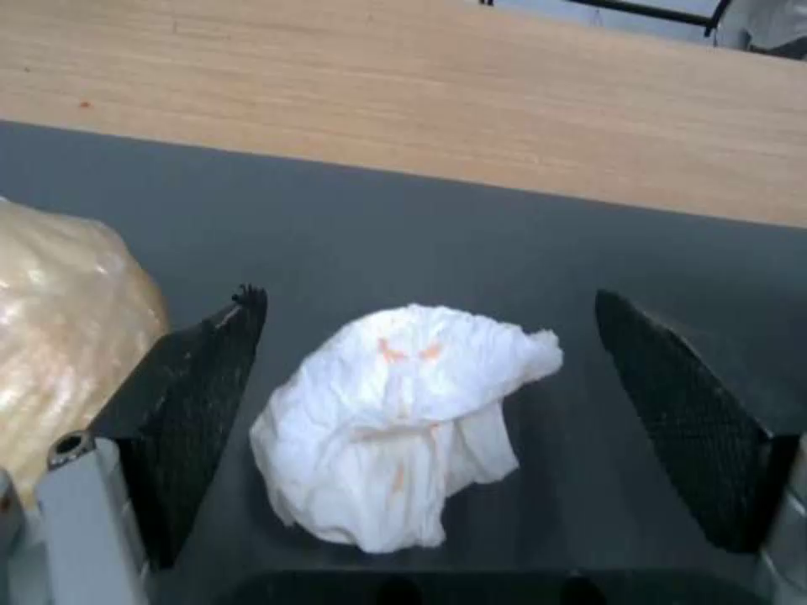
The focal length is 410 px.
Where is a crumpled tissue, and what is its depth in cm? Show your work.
Location: (403, 419)
Endpoints: (294, 373), (513, 469)
Size in the image = sqrt((513 - 294)**2 + (469 - 373)**2) = 239 px
True size ~ 6.1 cm
Depth = focal length * true size / size in the image = 410 * 6.1 / 239 = 10.5 cm
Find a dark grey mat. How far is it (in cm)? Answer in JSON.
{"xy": [352, 227], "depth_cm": 19.0}
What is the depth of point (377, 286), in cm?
17.2
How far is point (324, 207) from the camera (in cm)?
19.4
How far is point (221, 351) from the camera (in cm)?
10.3
